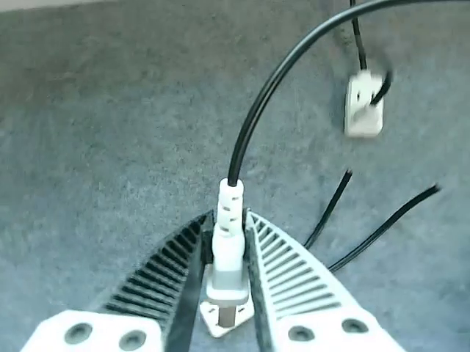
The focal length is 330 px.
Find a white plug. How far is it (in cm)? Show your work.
Location: (363, 116)
Edges: (363, 70), (363, 136)
Size in the image = 136 − 70 = 66 px
Physical size ≈ 6.1 cm
Depth = focal length × physical size / size in the image = 330 × 6.1 / 66 = 30.5 cm
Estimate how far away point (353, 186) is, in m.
0.295
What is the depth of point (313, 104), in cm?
31.5
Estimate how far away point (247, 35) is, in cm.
33.9
